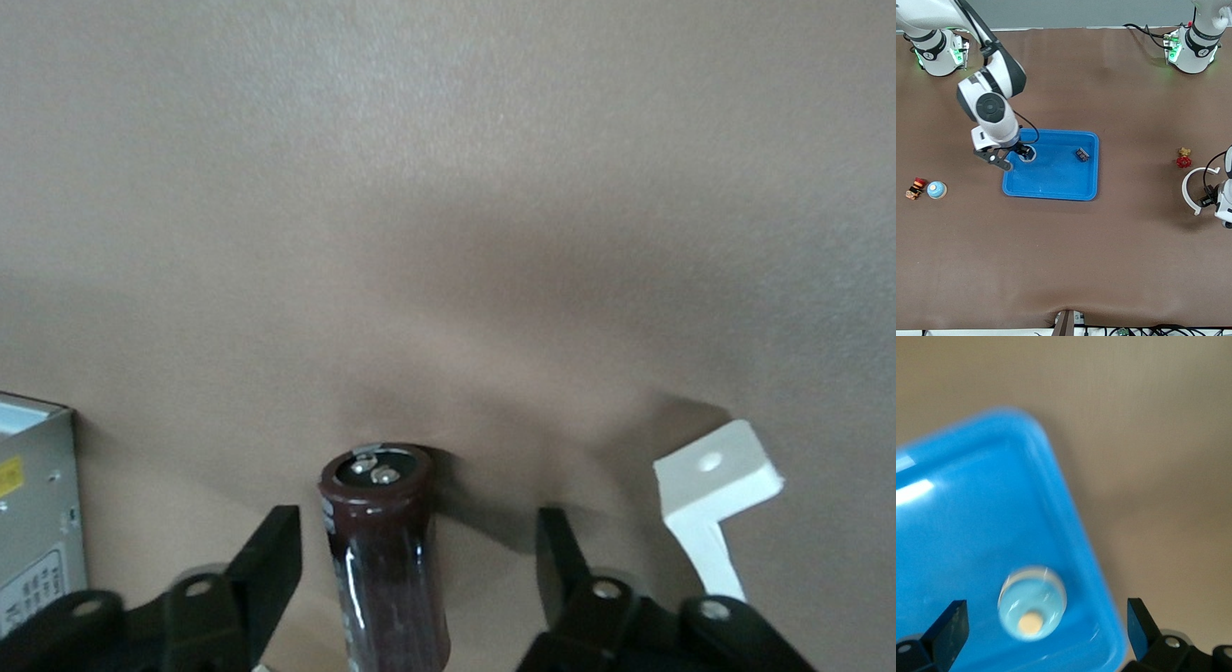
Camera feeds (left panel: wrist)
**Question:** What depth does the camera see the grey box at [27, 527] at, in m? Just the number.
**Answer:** 0.166

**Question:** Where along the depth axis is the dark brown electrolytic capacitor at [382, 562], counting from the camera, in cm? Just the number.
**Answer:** 13.6

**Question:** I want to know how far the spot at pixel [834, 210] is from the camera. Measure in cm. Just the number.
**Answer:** 12.0

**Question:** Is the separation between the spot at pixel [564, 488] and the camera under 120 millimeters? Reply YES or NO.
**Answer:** NO

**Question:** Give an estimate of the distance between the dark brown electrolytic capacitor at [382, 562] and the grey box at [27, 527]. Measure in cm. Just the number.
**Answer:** 11.4

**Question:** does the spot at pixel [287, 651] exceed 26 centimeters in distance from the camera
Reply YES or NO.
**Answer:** NO

